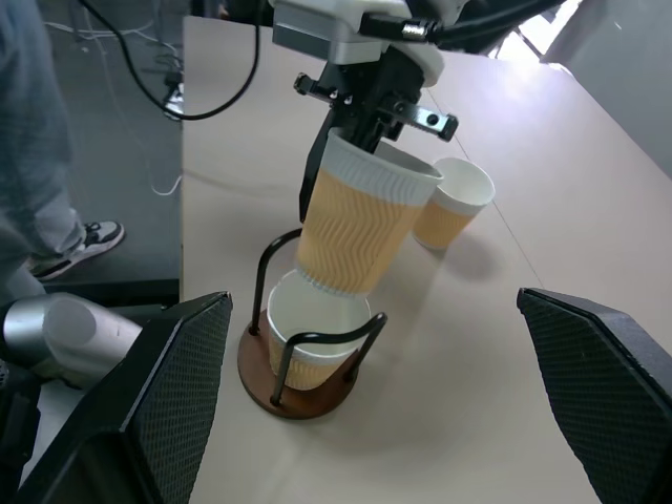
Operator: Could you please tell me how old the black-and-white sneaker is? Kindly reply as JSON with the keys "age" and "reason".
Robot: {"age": null, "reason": "The sneaker's age can't be told from the photo."}
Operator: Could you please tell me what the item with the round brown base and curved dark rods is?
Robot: It is a cup holder, with a paper cup standing in it.
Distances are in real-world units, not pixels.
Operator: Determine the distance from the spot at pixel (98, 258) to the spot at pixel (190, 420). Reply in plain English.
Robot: roughly 127.5 centimetres
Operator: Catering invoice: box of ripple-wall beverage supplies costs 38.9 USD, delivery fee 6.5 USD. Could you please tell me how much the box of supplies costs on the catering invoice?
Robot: The box of supplies costs 38.9 USD.
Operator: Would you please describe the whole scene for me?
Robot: A robot gripper is holding a tan and white paper cup above another cup that sits in a holder with a round brown base and dark curved rods. A third similar cup stands nearby on the pale tabletop. On the left, a person's jeans and a sneaker can be seen, along with some cables on the grey floor.
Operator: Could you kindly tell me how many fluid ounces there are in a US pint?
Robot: 16 US fluid ounces
